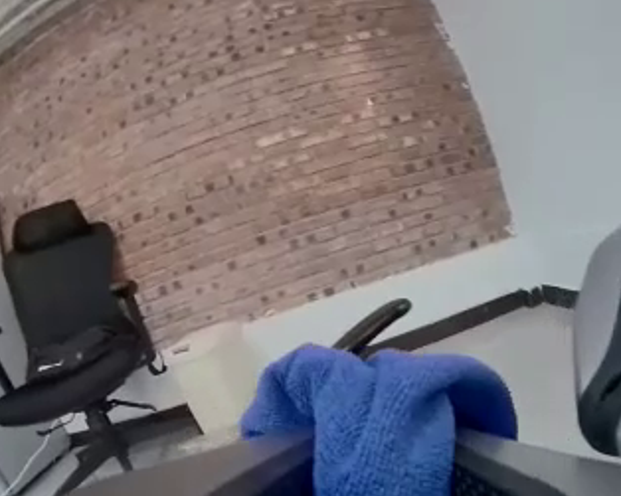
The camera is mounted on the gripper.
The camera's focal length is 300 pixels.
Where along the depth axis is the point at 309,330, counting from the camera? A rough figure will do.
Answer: 126 cm
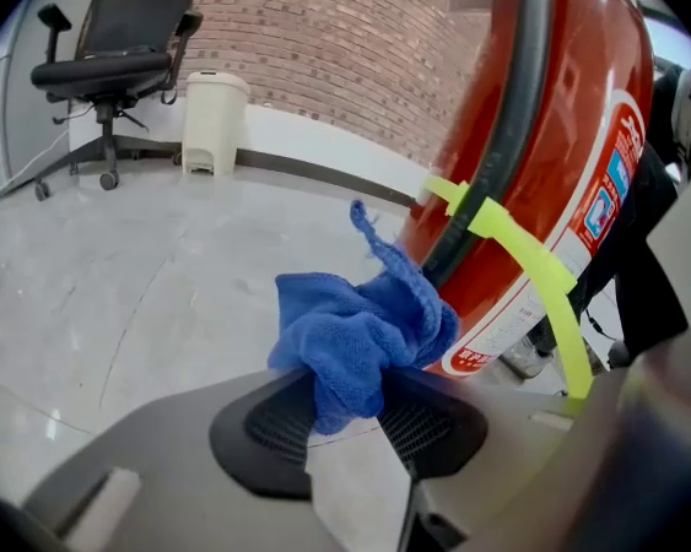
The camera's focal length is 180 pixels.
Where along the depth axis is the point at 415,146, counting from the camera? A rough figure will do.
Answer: 113 cm
